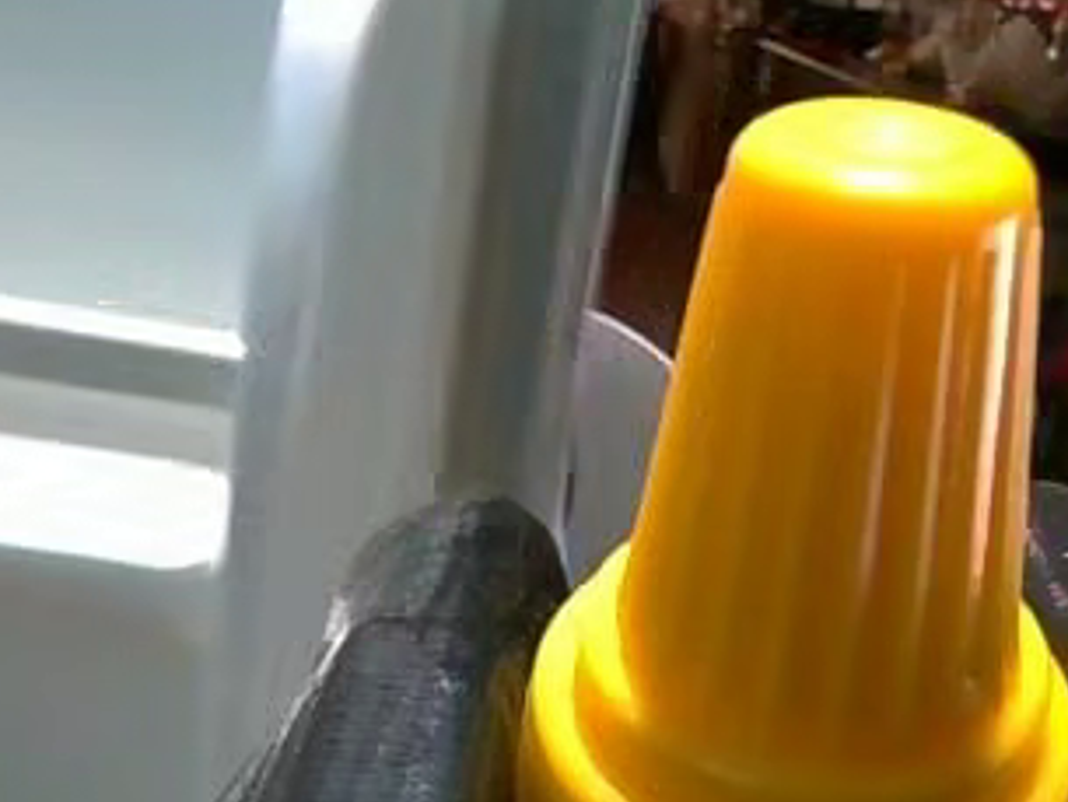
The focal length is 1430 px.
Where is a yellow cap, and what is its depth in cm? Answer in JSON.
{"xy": [821, 653], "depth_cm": 6.3}
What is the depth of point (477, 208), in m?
0.37
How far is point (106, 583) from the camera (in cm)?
31.4
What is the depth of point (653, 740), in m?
0.07
